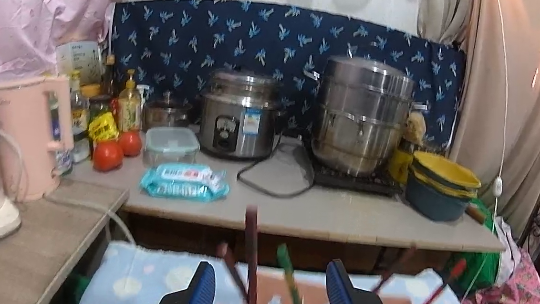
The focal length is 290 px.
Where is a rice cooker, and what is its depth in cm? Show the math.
Position in the image: (240, 119)
Edges: (234, 160), (242, 72)
Apparent size = √((242 − 234)² + (160 − 72)²) = 88 px
Actual size ≈ 25.7 cm
Depth = focal length × actual size ÷ apparent size = 290 × 25.7 ÷ 88 = 84.7 cm
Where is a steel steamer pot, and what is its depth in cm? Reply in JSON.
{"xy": [364, 119], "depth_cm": 73.3}
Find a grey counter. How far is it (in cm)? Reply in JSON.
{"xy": [316, 214], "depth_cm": 68.0}
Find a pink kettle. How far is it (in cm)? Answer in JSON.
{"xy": [35, 138], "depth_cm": 43.8}
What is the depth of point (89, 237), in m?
0.43
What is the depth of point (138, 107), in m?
0.91
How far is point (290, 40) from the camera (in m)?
0.97
